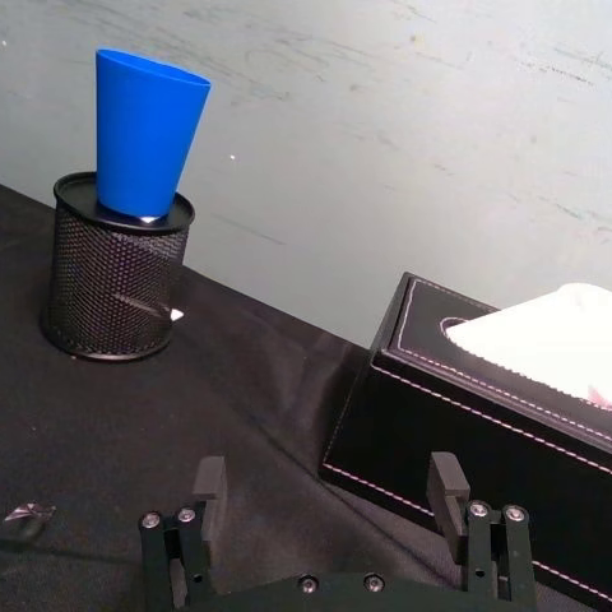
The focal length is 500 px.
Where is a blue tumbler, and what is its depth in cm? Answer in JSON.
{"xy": [152, 101], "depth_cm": 25.9}
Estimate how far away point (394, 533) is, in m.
0.273
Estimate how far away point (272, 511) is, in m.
0.261
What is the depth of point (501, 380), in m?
0.265
